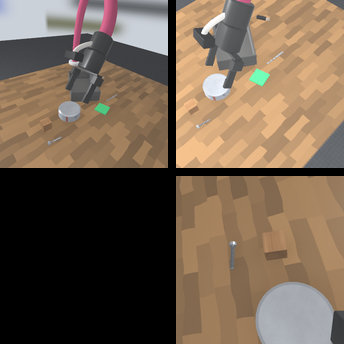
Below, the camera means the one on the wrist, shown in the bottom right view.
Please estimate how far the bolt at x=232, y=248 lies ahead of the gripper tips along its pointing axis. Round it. 0.15 m
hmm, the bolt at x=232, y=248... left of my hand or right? left
